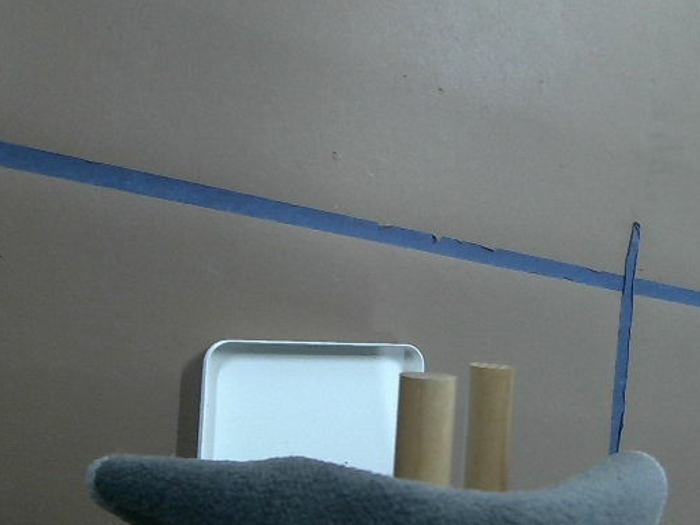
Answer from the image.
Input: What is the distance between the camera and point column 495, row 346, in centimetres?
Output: 33.7
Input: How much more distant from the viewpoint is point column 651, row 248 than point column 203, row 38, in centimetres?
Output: 9.9
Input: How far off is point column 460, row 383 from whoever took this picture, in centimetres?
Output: 32.7
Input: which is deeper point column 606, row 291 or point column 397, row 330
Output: point column 606, row 291
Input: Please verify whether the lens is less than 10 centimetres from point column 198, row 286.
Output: no
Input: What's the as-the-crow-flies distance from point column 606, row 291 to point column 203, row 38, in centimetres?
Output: 25.8
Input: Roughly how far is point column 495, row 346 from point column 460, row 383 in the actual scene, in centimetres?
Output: 2.9
